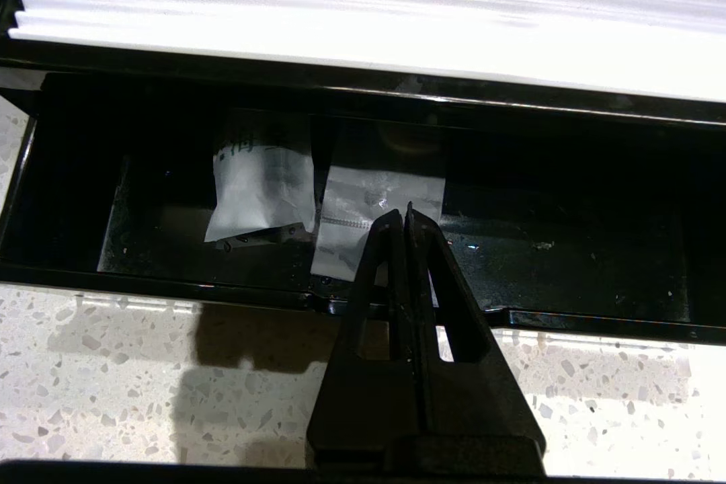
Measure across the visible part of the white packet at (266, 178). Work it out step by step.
True size ≈ 3.0 cm
Edges: (214, 174), (313, 183)
Size in pixels = sqrt((313 - 214)^2 + (183 - 174)^2) = 99 px
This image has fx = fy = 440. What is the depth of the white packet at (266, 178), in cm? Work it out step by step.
Depth = focal length * true size / size in pixels = 440 * 3.0 / 99 = 13.3 cm
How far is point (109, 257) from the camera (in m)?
0.150
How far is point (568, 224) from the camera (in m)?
0.158
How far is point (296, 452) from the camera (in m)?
0.141
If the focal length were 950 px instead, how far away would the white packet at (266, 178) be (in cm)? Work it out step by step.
Depth = focal length * true size / size in pixels = 950 * 3.0 / 99 = 28.8 cm
